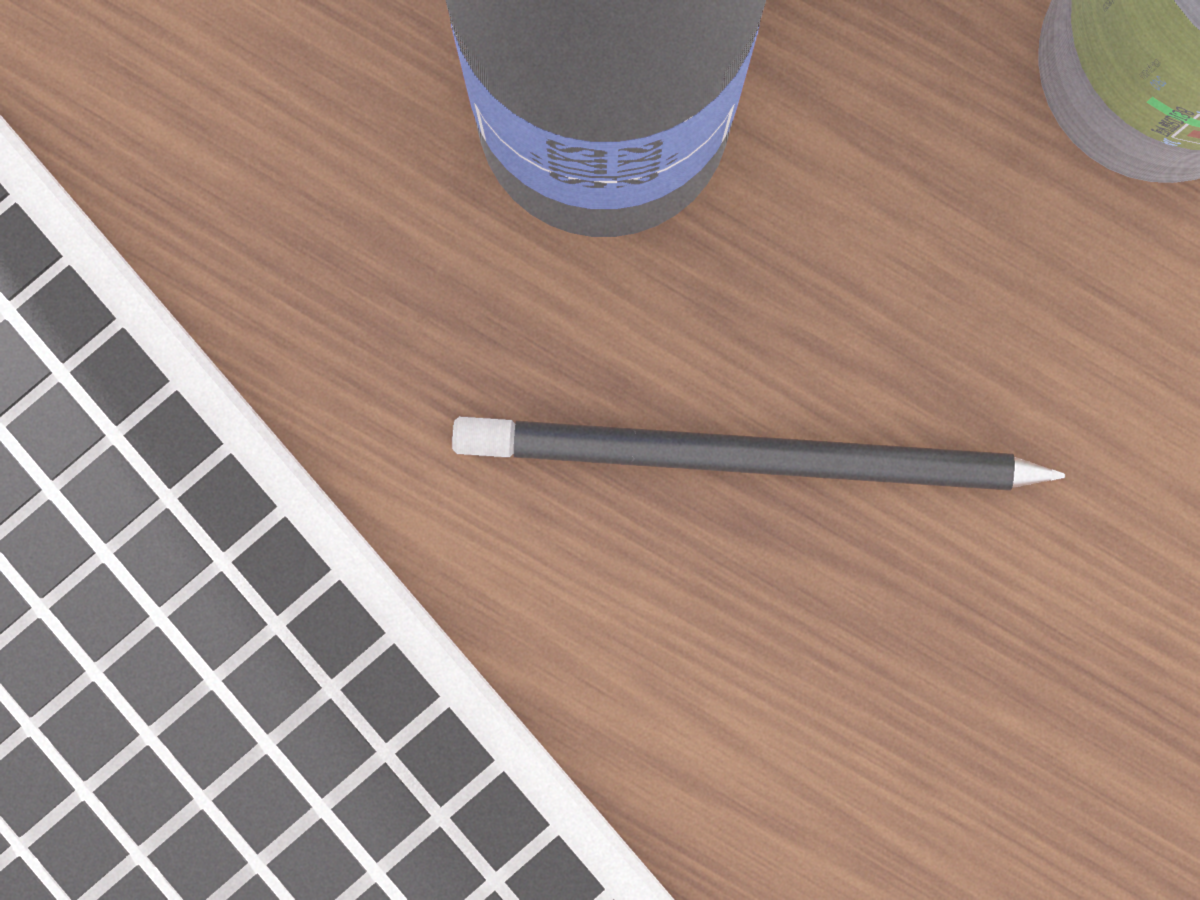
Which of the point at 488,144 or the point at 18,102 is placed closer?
the point at 488,144

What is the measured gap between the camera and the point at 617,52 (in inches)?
16.20

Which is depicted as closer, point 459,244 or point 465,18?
point 465,18

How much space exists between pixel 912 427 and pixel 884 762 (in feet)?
0.26

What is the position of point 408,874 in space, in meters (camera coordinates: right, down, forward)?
(-0.043, 0.095, 0.542)

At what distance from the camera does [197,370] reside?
0.55 meters

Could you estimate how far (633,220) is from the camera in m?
0.55

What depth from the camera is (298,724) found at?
1.794 feet

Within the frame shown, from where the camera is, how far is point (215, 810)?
0.55 meters

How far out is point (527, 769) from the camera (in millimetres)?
546

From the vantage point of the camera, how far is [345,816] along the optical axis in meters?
0.54

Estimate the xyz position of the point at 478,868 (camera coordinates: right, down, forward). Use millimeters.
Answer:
(-27, 94, 545)

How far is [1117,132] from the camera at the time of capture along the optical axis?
540 mm

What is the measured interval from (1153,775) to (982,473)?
81 millimetres

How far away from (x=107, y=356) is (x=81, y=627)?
62 millimetres

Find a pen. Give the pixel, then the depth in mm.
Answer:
(746, 454), 556 mm

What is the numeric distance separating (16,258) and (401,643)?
0.408ft

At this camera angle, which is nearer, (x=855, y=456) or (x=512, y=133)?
(x=512, y=133)
